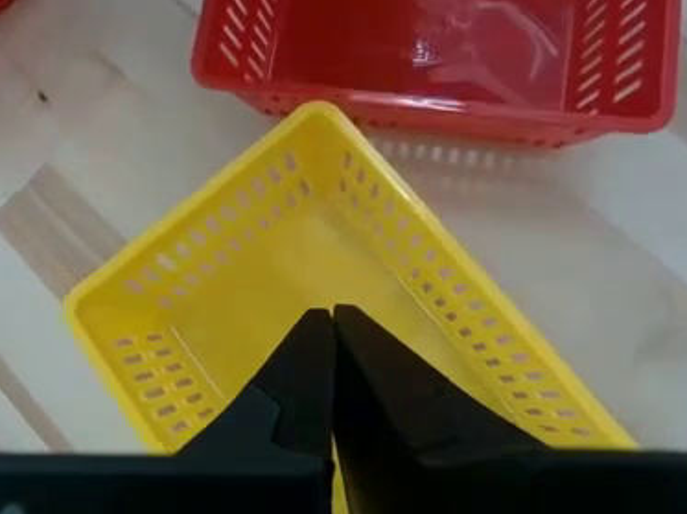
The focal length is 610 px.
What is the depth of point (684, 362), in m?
0.218
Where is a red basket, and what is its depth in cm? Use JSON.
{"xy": [463, 15], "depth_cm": 25.6}
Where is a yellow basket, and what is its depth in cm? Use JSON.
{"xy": [304, 231], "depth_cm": 24.7}
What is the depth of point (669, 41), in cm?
18.4
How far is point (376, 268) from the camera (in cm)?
24.0
